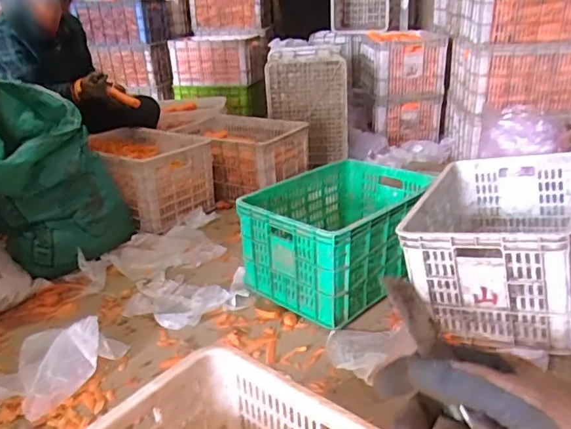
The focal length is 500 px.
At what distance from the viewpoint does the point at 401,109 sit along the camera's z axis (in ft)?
8.158

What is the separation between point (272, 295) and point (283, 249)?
0.159 metres

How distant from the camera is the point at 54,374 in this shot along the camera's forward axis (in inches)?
41.20

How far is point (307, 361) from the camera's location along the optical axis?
1098 millimetres

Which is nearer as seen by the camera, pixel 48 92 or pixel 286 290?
pixel 286 290

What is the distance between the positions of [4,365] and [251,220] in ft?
2.150

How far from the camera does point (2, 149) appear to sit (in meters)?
1.395

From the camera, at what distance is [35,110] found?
1509 millimetres

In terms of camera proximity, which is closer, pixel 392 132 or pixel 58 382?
pixel 58 382

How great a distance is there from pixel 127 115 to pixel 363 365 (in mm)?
1444

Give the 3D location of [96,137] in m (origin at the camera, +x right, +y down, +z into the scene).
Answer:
(-0.743, -0.303, 1.959)

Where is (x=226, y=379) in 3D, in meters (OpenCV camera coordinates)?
(-0.090, 0.249, 0.754)

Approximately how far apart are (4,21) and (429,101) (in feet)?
5.935

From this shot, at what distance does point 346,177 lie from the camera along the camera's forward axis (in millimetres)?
1603

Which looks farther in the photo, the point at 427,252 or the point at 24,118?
the point at 24,118

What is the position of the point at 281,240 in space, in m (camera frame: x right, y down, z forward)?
(-0.010, 0.063, 1.214)

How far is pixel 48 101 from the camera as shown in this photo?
1501 millimetres

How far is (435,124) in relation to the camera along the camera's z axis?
244.2 centimetres

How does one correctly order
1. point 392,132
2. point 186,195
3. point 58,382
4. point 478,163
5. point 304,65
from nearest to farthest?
point 58,382 → point 478,163 → point 186,195 → point 304,65 → point 392,132

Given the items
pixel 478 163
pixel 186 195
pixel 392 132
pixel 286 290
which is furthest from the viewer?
pixel 392 132

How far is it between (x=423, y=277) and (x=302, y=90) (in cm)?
126.0

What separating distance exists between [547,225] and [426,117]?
1.166 meters

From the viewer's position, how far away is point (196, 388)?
74.2 cm
